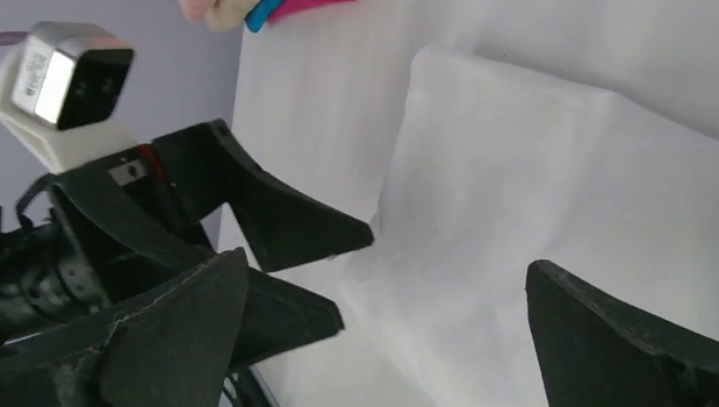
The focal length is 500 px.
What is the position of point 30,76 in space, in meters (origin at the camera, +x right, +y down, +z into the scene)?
(-0.142, -0.055, 0.226)

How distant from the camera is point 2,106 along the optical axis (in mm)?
228

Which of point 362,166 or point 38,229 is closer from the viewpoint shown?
point 38,229

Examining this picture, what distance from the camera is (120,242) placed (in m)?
0.194

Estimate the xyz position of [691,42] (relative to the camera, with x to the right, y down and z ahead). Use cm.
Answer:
(14.0, -6.8, 20.2)

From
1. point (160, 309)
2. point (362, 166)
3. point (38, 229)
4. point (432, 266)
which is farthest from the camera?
point (362, 166)

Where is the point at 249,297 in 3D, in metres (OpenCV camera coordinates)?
(-0.045, 0.039, 0.212)

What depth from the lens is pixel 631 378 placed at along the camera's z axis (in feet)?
0.264

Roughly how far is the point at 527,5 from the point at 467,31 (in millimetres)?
47

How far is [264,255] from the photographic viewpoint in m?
0.314

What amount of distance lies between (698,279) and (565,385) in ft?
0.428

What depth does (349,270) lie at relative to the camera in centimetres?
41.8

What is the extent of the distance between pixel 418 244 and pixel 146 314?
0.263 metres

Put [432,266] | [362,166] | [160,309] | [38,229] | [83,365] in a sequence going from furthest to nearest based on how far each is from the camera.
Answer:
[362,166]
[432,266]
[38,229]
[160,309]
[83,365]

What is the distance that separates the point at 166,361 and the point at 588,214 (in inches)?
8.24

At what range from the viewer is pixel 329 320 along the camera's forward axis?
212 mm

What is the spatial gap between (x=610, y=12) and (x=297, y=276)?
0.363 m

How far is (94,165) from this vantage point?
0.211 metres

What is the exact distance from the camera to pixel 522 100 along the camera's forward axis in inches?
10.79

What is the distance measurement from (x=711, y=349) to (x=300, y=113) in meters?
0.463

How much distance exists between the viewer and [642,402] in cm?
7.7

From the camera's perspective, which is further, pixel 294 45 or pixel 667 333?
pixel 294 45
